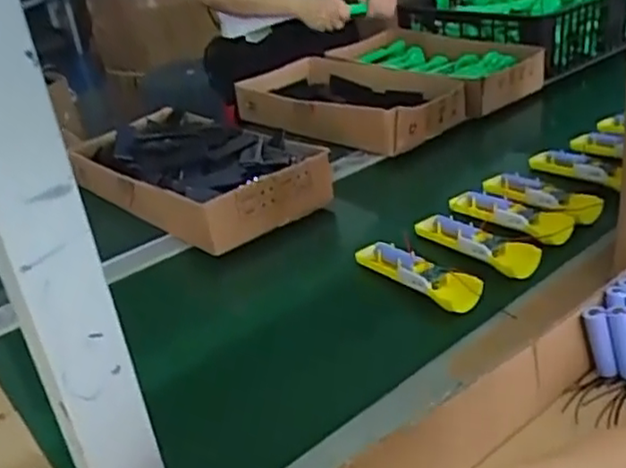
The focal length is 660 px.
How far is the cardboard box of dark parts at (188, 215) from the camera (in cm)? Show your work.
Endpoints: (79, 184), (334, 196)
Real span ≈ 37.4 cm
Apparent span = sqrt((334 - 79)^2 + (196 - 184)^2) = 255 px
Depth = focal length * real span / apparent span = 660 * 37.4 / 255 = 96.8 cm
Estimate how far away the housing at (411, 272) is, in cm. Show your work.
Endpoints: (355, 252), (478, 301)
Real span ≈ 15.0 cm
Apparent span = sqrt((478 - 355)^2 + (301 - 252)^2) = 132 px
Depth = focal length * real span / apparent span = 660 * 15.0 / 132 = 75.0 cm
